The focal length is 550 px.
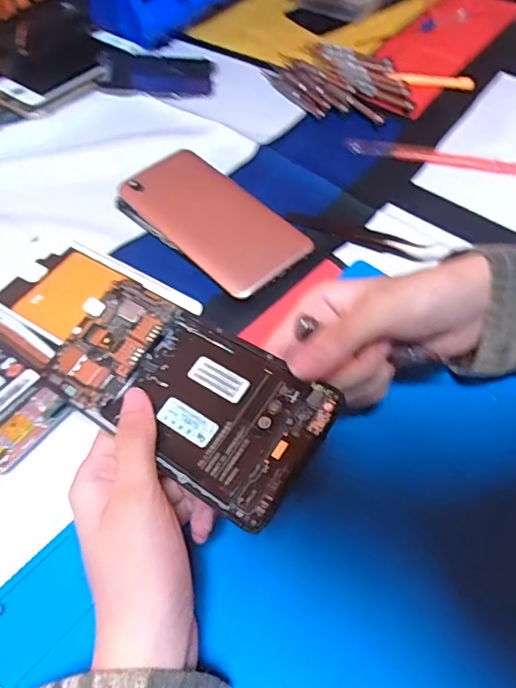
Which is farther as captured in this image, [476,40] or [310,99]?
[476,40]

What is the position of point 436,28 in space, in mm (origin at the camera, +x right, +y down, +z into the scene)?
(188, -333, 583)

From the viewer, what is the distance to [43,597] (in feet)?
0.910

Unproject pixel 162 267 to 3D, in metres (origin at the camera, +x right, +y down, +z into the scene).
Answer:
(-0.069, -0.054, 0.395)

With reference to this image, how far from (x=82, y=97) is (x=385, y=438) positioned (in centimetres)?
41.2

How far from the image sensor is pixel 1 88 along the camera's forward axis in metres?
0.521

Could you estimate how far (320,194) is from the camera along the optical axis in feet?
1.438

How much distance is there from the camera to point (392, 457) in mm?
312

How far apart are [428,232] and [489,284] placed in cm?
13.4

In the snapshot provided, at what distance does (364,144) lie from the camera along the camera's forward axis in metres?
0.472

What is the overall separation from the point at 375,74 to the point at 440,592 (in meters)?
0.451

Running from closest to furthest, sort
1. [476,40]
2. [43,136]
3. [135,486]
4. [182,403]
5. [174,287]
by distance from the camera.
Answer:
[135,486] → [182,403] → [174,287] → [43,136] → [476,40]

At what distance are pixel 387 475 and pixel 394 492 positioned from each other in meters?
0.010

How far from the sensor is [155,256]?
403mm

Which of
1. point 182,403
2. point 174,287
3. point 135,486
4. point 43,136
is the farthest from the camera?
point 43,136

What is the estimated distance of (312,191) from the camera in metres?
0.441

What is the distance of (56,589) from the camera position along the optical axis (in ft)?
0.916

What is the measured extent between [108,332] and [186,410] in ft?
0.213

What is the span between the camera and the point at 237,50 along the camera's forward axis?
1.877 feet

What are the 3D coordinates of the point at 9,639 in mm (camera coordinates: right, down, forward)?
(-120, 142, 266)

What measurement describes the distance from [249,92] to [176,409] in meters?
0.382

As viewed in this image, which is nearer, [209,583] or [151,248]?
[209,583]

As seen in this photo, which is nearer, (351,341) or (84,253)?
(351,341)
